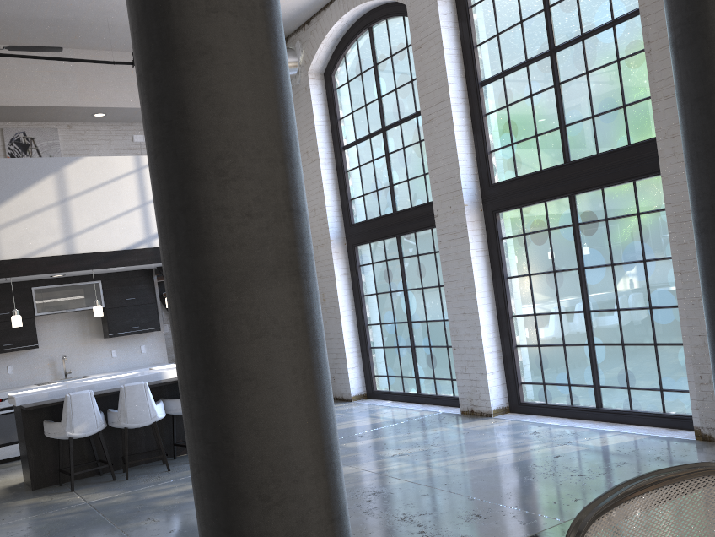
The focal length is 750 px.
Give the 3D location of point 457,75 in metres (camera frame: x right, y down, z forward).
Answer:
(1.10, -2.11, 8.26)

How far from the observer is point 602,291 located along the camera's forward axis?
703cm

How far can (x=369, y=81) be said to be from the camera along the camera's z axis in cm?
1005

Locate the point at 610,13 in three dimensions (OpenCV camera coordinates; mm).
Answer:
(2250, -2254, 6677)

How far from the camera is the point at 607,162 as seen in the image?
22.2ft

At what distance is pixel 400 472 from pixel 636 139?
355cm

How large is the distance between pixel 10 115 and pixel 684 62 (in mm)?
9226

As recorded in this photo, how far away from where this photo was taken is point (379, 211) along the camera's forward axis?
10123 millimetres

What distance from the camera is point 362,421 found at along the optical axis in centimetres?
890

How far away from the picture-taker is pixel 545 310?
303 inches

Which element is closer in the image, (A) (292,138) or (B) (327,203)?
(A) (292,138)

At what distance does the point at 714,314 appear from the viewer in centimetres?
419

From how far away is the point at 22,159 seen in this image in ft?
27.4

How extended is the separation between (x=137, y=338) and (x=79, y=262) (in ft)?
9.15

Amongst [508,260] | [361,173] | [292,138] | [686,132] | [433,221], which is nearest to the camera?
[292,138]

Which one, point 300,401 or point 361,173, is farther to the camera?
point 361,173

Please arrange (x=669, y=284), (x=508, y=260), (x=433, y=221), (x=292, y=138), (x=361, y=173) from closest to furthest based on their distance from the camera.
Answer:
(x=292, y=138) < (x=669, y=284) < (x=508, y=260) < (x=433, y=221) < (x=361, y=173)

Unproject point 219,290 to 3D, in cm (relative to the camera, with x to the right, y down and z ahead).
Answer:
(-44, 7, 239)

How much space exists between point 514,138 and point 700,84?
3730 mm

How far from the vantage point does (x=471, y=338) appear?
325 inches

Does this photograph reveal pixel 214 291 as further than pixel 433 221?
No

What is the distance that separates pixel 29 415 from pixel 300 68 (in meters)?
6.06

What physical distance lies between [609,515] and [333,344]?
9.54 m
